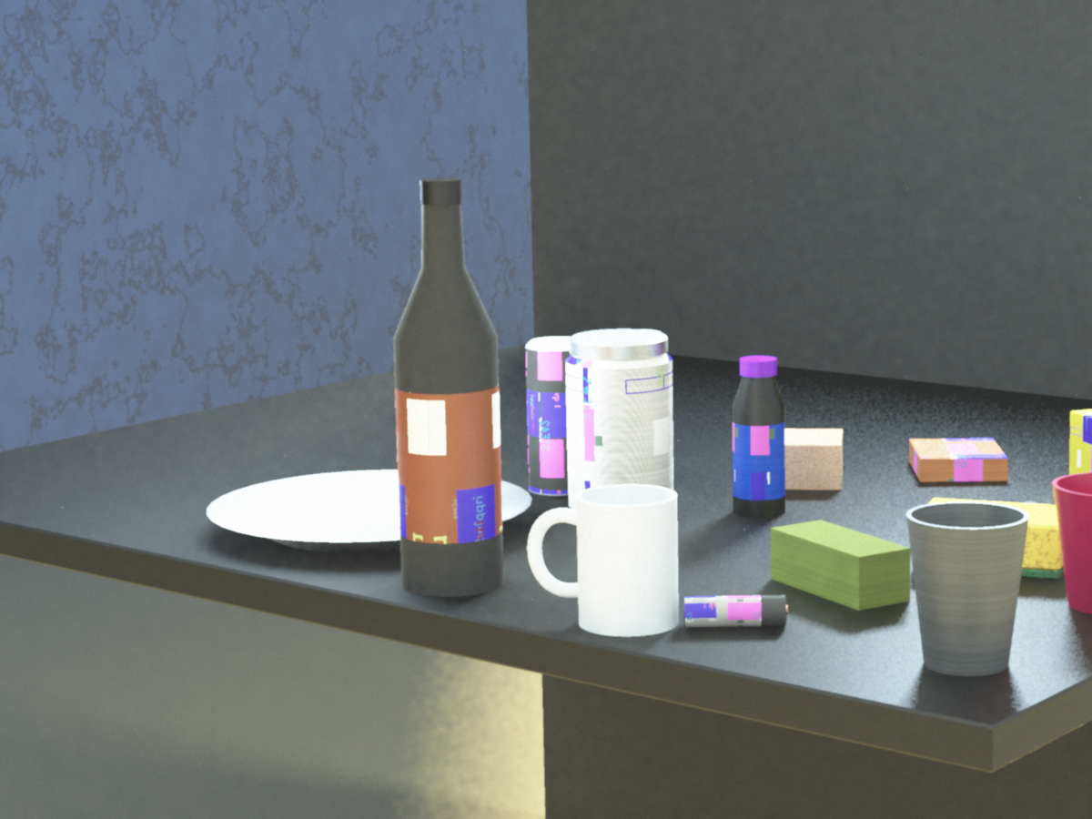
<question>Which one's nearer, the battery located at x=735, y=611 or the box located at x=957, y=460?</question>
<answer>the battery</answer>
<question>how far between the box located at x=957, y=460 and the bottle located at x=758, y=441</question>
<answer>roughly 0.22 metres</answer>
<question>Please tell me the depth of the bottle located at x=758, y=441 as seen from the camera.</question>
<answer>roughly 2.01 metres</answer>
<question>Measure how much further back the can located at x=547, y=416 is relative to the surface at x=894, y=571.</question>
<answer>roughly 0.35 metres</answer>
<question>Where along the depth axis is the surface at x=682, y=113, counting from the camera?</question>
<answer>roughly 2.79 metres</answer>
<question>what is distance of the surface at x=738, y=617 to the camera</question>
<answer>roughly 1.69 metres</answer>
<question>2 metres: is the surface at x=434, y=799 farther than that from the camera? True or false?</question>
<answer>true</answer>
